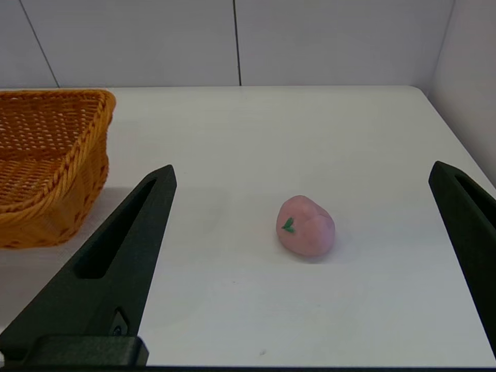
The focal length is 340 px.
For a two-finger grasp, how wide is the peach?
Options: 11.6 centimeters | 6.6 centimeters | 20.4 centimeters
6.6 centimeters
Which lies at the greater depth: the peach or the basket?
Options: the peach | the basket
the basket
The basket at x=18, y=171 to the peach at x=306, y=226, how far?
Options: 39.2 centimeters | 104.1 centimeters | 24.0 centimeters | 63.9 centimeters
39.2 centimeters
